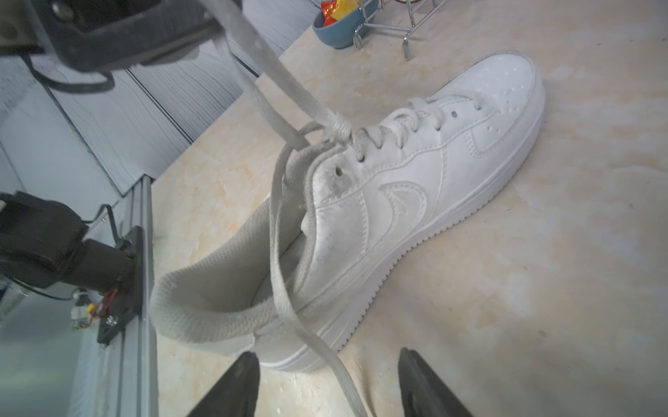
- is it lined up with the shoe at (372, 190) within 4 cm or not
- no
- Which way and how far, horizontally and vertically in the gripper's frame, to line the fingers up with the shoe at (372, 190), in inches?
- Move 0.8 in right and 1.9 in up.
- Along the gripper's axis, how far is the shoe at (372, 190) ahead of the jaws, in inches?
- 1.9 in more.
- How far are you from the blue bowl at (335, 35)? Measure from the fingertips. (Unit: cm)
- Around 42.9 cm to the blue bowl at (335, 35).
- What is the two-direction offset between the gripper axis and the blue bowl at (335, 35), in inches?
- Shift 0.2 in right and 6.7 in up.
